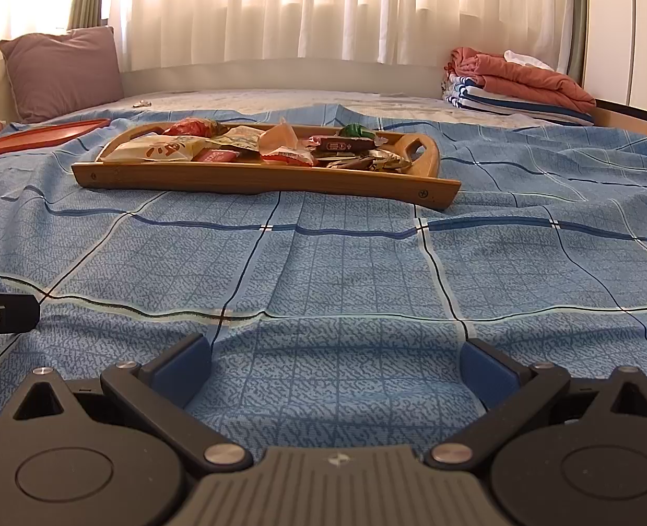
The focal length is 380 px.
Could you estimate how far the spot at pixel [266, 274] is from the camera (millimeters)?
209 mm.

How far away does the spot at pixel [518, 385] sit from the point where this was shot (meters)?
0.086 m.

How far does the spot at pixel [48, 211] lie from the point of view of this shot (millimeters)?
272 mm.

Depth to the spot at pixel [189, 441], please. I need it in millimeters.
62 mm.

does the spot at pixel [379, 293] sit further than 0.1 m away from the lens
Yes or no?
Yes.

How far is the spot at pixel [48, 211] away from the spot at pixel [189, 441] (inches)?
12.1 in.

